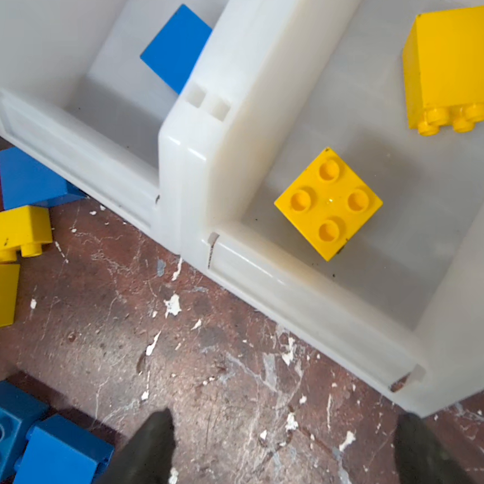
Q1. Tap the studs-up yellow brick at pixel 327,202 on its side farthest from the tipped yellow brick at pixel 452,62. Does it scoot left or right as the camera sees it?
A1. right

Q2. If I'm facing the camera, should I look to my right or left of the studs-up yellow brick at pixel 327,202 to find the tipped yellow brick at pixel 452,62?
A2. left

